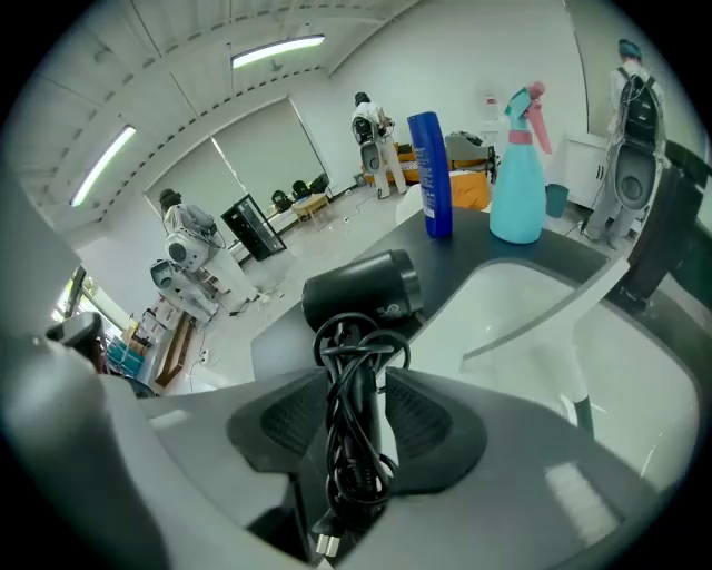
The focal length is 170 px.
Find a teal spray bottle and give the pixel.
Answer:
(516, 188)

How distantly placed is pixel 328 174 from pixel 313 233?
1952 mm

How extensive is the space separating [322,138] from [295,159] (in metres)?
0.780

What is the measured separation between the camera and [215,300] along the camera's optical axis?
281.6cm

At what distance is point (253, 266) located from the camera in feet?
10.088

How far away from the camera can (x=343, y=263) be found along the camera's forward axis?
1807 millimetres

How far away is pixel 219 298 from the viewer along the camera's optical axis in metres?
2.765

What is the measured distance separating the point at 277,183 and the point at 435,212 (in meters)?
4.209

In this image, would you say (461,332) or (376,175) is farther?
(376,175)

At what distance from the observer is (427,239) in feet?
0.835

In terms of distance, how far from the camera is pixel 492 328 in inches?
7.02

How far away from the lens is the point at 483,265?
0.598 feet

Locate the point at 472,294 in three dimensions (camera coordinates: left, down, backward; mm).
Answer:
(-148, 12, -185)

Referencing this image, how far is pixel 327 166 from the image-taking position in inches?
136.21

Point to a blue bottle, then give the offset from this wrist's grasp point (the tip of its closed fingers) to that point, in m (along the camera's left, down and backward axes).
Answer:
[429, 173], offset (-0.105, -0.197, -0.076)

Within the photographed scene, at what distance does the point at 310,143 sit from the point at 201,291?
13.227 feet

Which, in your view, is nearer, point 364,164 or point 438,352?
point 438,352

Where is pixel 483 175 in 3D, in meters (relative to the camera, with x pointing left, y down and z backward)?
(-1.080, -0.913, -1.041)

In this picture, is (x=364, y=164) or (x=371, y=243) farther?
(x=364, y=164)

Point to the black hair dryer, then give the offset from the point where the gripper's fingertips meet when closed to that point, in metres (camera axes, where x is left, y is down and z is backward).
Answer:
(362,292), offset (-0.014, -0.046, -0.043)
